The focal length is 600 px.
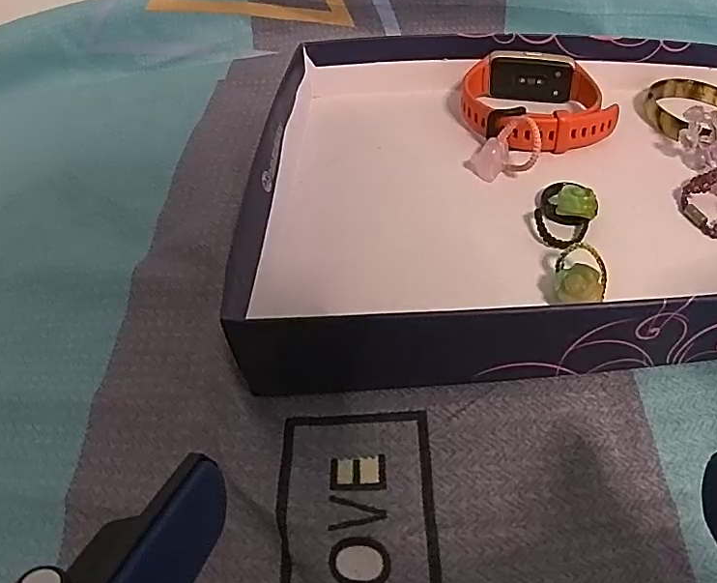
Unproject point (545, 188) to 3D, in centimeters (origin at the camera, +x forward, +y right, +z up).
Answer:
(21.2, 6.9, 3.9)

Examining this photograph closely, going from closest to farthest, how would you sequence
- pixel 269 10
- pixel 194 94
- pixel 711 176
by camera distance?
pixel 711 176, pixel 194 94, pixel 269 10

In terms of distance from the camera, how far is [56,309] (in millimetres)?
206

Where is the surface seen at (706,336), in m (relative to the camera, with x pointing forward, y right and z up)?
(0.150, 0.099, -0.013)

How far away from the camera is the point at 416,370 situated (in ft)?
0.525

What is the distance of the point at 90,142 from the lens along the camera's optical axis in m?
0.297

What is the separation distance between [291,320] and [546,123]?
0.476 feet

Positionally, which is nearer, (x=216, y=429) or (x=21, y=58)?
(x=216, y=429)

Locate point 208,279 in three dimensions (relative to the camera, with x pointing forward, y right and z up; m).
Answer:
(0.207, -0.054, 0.004)

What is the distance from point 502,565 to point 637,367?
7.2cm

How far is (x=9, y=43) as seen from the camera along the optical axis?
1.221ft

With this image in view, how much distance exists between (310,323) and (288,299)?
48 millimetres

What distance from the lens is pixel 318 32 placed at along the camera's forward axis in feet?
1.215

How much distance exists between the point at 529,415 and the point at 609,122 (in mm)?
149

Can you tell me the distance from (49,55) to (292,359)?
1.200 feet

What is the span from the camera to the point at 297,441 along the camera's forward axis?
159 millimetres

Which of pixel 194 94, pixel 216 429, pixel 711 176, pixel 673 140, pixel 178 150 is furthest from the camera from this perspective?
pixel 194 94

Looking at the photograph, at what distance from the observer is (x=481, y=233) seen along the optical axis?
0.684 feet

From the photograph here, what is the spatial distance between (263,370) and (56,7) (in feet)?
1.264

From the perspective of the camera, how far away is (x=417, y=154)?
0.808ft

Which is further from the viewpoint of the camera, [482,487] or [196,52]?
[196,52]

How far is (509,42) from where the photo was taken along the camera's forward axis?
10.72 inches

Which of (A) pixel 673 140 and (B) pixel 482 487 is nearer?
(B) pixel 482 487
